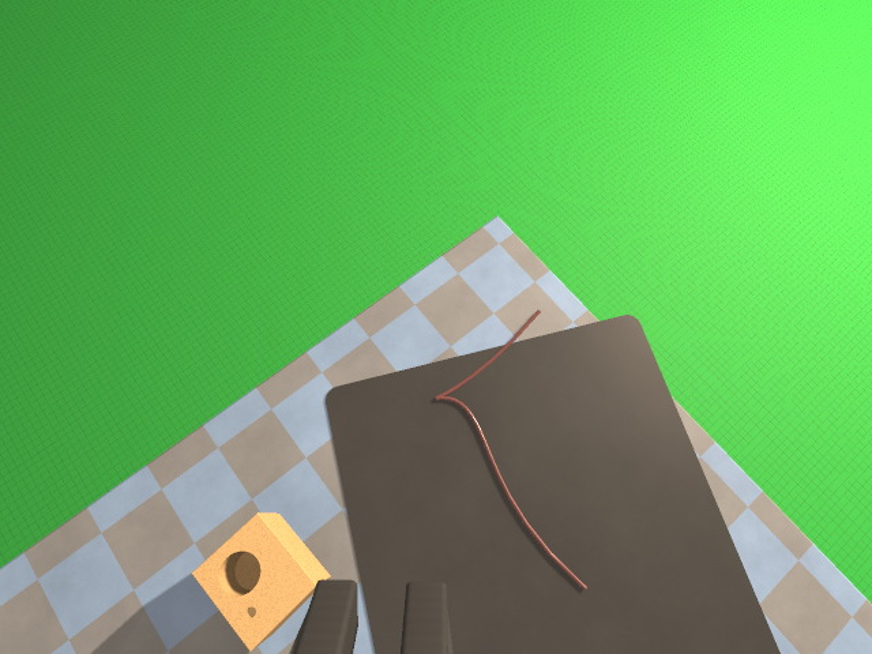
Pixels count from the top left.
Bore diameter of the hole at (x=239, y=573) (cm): 3.1
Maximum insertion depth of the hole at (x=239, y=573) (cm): 3.6
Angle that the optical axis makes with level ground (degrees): 70
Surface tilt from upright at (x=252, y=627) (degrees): 90
